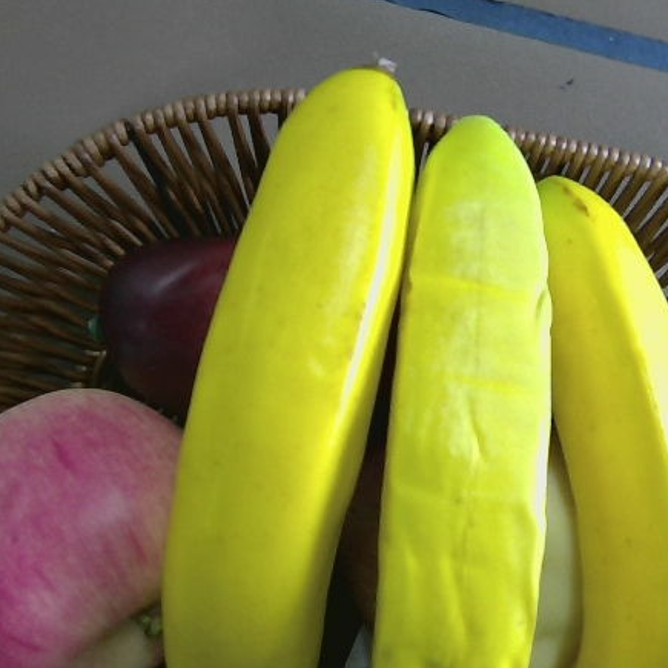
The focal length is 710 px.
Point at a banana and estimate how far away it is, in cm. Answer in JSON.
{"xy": [294, 350], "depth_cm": 15.0}
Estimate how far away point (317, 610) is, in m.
0.16
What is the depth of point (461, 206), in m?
0.16
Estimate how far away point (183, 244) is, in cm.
20.2
